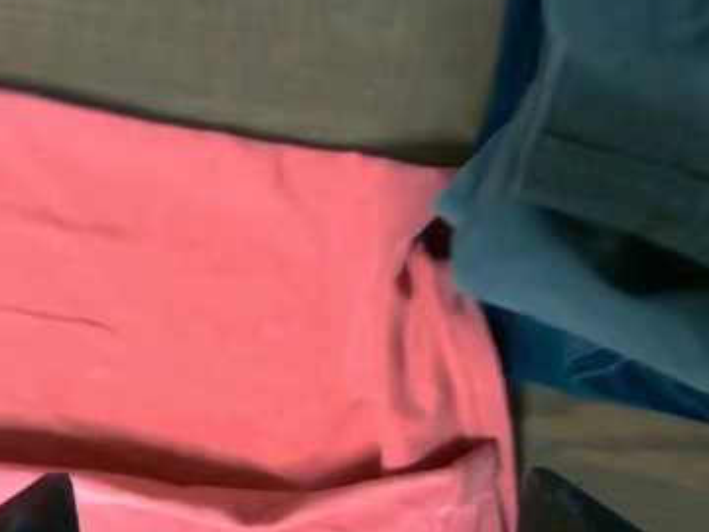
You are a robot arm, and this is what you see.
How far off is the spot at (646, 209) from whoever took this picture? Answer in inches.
6.9 inches.
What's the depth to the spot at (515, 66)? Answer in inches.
10.8 inches.
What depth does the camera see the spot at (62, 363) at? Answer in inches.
11.7 inches.
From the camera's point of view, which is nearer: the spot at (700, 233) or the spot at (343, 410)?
The spot at (700, 233).
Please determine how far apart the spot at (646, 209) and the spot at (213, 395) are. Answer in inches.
7.8 inches.
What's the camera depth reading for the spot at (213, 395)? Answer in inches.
11.4 inches.
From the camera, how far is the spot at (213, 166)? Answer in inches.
11.6 inches.
